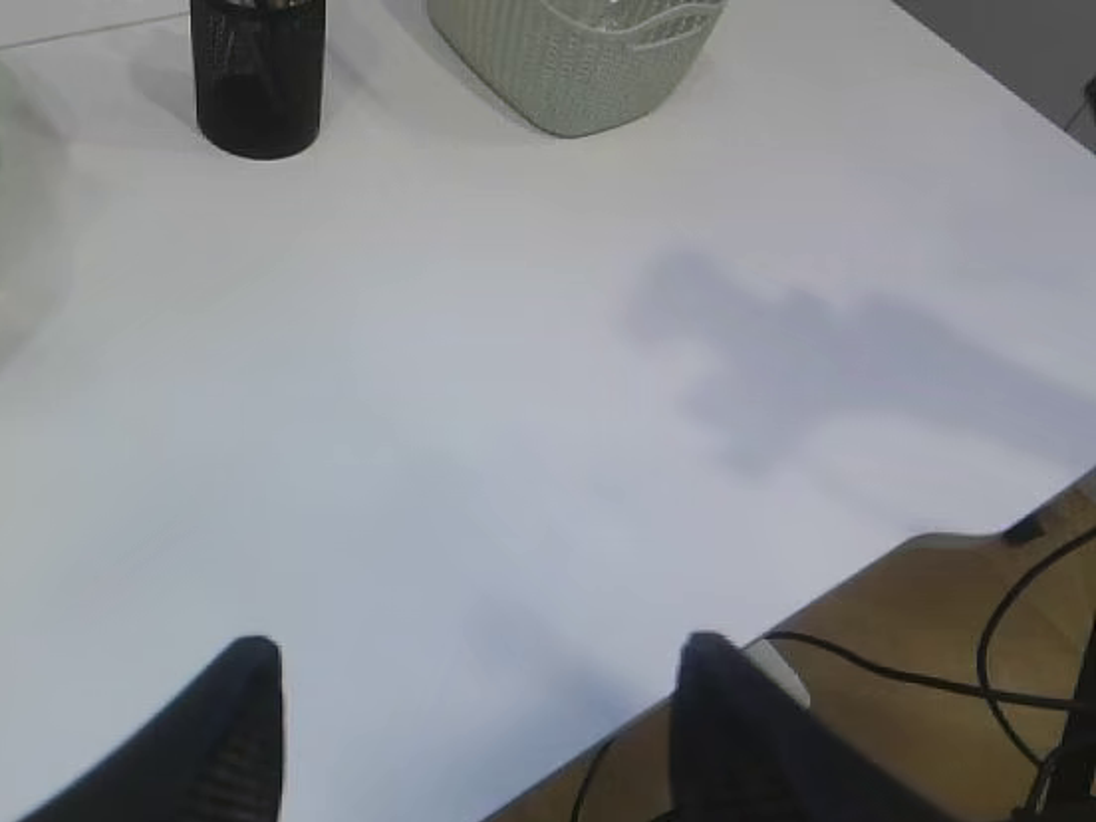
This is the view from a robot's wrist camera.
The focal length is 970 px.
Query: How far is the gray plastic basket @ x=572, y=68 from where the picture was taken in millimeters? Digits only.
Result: 637
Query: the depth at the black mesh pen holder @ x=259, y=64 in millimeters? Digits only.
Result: 570
